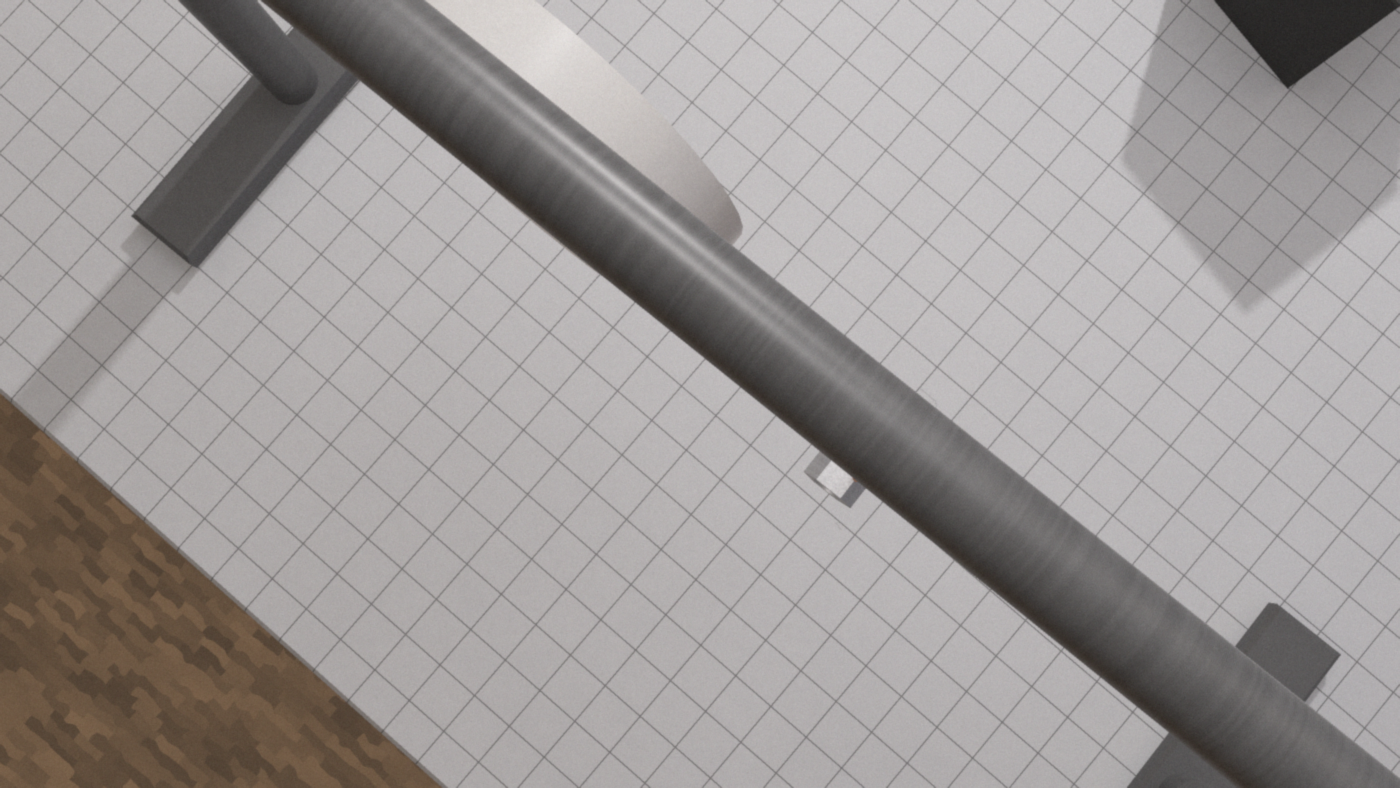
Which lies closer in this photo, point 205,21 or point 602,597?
point 205,21

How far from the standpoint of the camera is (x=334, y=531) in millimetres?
531

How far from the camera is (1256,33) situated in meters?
0.539

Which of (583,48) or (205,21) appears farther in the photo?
(205,21)

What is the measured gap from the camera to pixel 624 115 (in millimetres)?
264

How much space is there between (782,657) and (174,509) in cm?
24.1

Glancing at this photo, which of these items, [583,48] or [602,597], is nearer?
[583,48]

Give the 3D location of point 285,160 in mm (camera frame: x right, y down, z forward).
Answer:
(-162, -91, 540)

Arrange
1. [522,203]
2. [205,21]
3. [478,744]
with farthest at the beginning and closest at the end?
[478,744]
[205,21]
[522,203]

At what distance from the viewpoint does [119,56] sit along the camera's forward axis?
548 millimetres

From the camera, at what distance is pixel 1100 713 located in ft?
1.722

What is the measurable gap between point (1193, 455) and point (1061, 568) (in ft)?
1.074

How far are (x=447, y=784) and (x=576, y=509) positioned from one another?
0.114m

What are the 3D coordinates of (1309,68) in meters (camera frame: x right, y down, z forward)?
(0.232, -0.124, 0.525)

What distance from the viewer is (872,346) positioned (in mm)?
538

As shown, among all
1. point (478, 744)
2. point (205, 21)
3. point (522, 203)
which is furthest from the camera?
point (478, 744)

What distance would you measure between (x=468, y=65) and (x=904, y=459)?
0.102 metres

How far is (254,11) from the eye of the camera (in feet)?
1.505

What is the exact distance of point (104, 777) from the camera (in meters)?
1.186

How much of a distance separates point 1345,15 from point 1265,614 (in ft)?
0.721

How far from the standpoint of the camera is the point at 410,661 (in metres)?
0.527

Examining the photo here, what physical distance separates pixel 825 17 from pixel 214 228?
0.829 feet

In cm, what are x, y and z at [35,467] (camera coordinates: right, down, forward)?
(-58.3, 6.4, 121.0)
